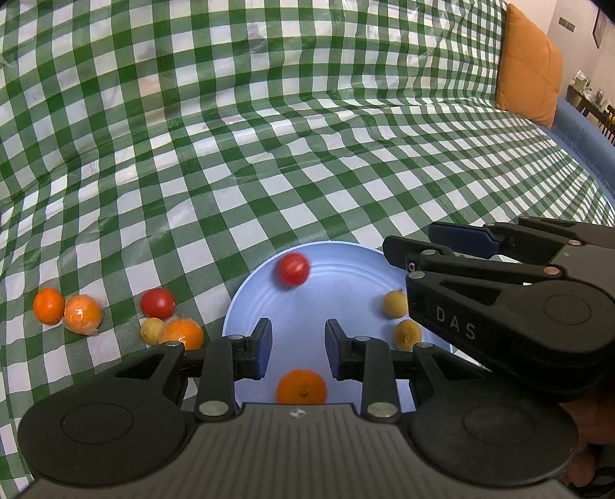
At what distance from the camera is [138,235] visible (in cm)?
28.6

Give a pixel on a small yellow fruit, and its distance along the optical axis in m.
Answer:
(152, 331), 0.218 m

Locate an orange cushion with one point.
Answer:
[530,65]

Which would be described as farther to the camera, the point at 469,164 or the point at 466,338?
the point at 469,164

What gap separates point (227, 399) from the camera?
0.064m

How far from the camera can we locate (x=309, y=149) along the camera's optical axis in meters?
0.398

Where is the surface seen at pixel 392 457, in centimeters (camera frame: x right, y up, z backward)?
(1.8, -3.9, -4.4)

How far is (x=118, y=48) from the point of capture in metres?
0.264

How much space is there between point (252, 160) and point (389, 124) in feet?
0.907

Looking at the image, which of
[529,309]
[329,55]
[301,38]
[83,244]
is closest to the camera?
[529,309]

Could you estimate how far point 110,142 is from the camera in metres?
0.355

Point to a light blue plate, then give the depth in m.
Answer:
[345, 277], 0.280 m

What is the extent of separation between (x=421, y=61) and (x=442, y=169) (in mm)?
339

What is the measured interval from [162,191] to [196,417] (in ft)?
1.093

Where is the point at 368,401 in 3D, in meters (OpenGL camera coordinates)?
(0.017, -0.036, -0.063)

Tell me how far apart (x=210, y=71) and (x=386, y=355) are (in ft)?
1.533

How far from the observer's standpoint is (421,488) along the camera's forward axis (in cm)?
3.5

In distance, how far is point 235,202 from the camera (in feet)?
1.075

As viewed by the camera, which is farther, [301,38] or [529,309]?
[301,38]

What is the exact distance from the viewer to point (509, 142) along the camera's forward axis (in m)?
0.569

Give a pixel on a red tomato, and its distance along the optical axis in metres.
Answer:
[292,269], 0.253 metres
